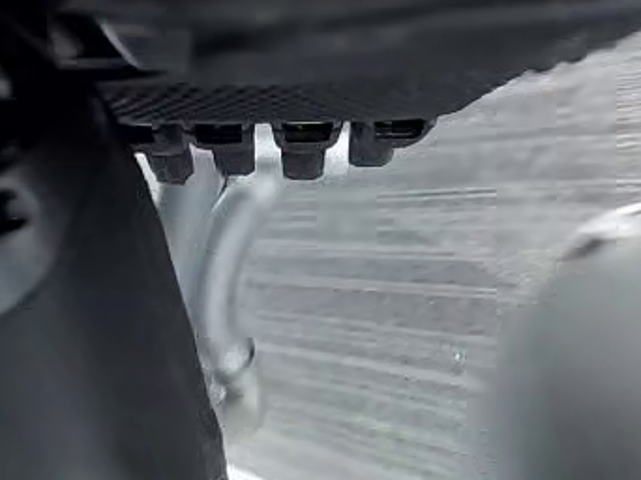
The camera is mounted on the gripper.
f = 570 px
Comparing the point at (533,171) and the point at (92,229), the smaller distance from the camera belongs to the point at (92,229).
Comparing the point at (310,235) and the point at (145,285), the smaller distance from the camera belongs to the point at (145,285).
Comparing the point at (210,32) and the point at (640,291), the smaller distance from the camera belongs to the point at (210,32).
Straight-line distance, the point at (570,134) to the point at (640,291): 477 millimetres.
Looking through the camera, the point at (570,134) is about 584 millimetres away.
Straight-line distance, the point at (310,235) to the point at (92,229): 710 millimetres.
